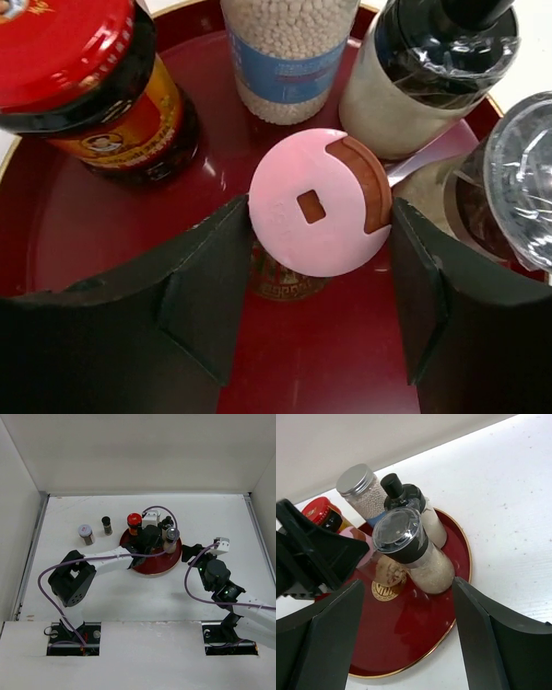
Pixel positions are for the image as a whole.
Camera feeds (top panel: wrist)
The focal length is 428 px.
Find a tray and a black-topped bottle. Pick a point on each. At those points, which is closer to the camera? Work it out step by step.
Tray: at (57, 219), depth ≈ 23.4 cm
Black-topped bottle: at (449, 33), depth ≈ 16.2 cm
Depths: 16.2 < 23.4
Closer to the camera: black-topped bottle
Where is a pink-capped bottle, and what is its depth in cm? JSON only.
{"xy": [319, 202], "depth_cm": 13.4}
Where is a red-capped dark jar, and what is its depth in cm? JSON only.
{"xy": [68, 33], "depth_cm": 12.2}
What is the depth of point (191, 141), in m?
0.236
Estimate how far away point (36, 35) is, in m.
0.121
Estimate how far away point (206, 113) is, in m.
0.260
